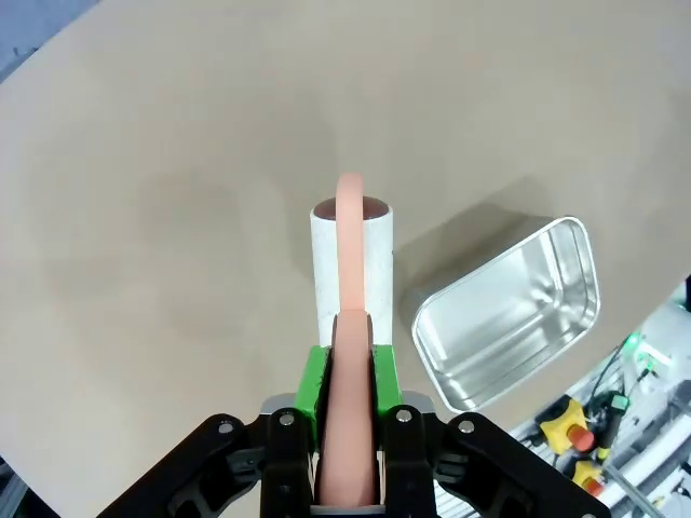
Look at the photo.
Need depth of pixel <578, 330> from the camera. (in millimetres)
334
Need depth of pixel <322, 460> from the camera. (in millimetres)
103
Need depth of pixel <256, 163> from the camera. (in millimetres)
296
